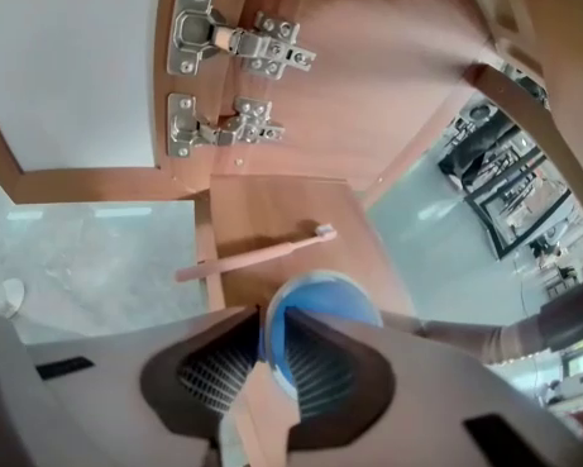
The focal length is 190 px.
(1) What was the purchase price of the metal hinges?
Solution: The photo cannot show that.
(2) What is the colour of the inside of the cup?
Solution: The inside of the cup is blue.
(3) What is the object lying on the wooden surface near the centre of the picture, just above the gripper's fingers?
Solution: It is a toothbrush.
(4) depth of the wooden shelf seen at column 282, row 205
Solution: about 23.4 centimeters
